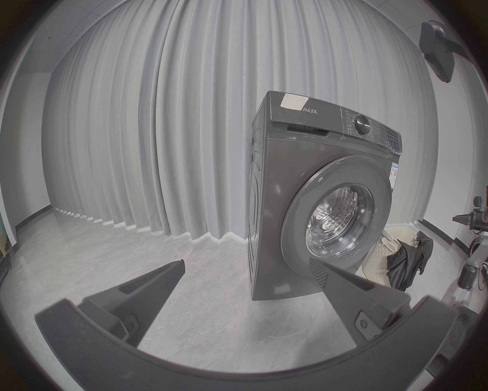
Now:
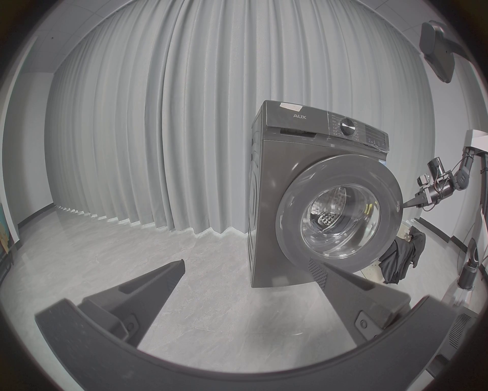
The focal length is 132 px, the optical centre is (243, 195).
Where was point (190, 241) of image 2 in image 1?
[187, 248]
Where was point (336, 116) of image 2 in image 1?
[350, 112]
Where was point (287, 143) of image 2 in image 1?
[294, 141]
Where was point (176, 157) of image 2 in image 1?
[171, 158]
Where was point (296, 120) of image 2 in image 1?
[306, 114]
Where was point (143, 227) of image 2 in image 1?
[138, 231]
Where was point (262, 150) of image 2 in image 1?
[265, 150]
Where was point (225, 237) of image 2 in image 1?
[224, 243]
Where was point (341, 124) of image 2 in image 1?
[356, 122]
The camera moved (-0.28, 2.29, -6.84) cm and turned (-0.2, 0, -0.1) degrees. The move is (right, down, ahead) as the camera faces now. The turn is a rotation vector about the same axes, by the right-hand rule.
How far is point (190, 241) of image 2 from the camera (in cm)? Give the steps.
Same point in image 1: (187, 248)
Lens distortion: too large to triangulate
Depth ~ 98.3 cm
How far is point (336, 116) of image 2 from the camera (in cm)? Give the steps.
Same point in image 1: (350, 112)
Lens distortion: too large to triangulate
Depth ~ 35.3 cm
